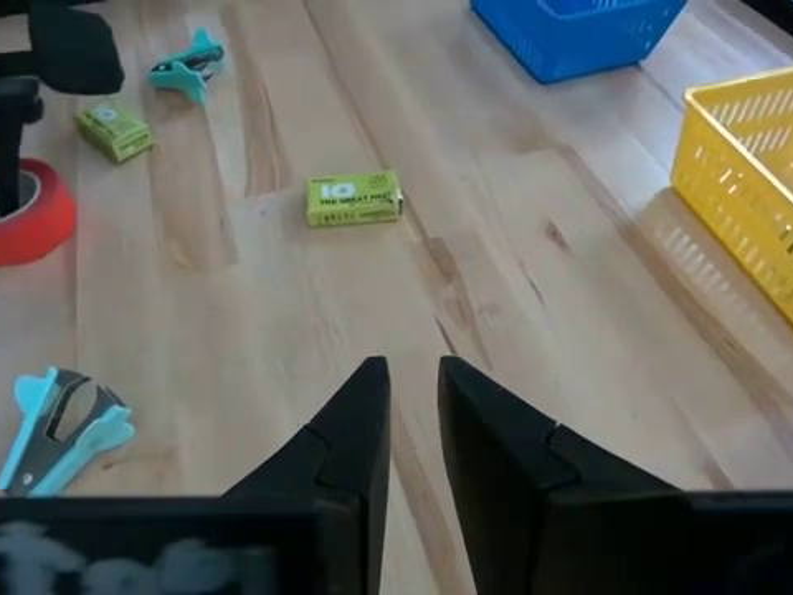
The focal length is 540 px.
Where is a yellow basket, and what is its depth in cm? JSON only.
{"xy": [790, 162], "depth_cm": 32.8}
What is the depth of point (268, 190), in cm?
32.4
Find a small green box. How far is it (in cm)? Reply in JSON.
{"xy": [114, 129], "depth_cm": 33.8}
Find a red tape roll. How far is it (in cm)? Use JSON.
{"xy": [10, 240], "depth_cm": 28.3}
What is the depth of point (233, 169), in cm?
33.6
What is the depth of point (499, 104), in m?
0.37
